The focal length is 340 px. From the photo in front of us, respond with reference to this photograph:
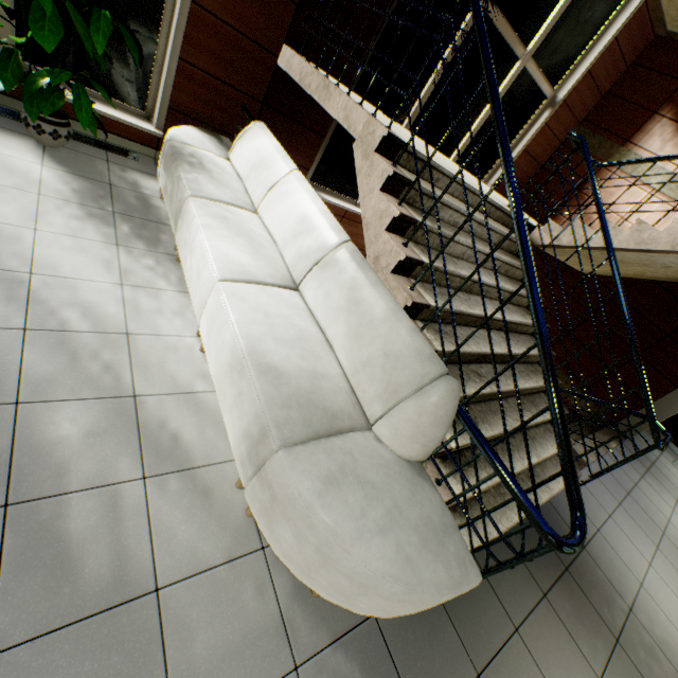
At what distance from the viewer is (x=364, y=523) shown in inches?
57.5

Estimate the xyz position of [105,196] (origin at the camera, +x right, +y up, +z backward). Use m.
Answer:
(-2.17, 1.32, -3.14)

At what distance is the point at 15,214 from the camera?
2.46 m

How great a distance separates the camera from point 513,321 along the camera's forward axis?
11.2 feet

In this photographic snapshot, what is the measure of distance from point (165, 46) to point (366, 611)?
5.18m

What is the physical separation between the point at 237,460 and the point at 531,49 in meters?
7.19

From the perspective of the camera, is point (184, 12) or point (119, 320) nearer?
point (119, 320)

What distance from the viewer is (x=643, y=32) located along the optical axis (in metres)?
5.81

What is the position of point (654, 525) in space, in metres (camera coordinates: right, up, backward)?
(3.92, -2.32, -4.21)

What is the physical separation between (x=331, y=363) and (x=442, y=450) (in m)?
0.95

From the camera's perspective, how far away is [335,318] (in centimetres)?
221

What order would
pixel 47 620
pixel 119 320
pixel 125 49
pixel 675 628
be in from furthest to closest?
pixel 125 49 → pixel 675 628 → pixel 119 320 → pixel 47 620

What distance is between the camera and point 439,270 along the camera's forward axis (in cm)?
271

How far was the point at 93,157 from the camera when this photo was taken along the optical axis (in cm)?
349

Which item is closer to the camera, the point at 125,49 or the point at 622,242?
the point at 125,49

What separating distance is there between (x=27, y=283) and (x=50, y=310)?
26cm

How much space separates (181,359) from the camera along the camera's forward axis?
2328 millimetres

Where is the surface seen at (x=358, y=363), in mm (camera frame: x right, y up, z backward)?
(117, -148, -2020)

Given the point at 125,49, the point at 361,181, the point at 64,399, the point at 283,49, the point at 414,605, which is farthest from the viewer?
the point at 283,49

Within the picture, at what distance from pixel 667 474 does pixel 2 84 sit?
984cm

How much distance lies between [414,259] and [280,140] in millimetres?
3324

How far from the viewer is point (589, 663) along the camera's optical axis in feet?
7.61

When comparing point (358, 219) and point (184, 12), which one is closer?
point (184, 12)
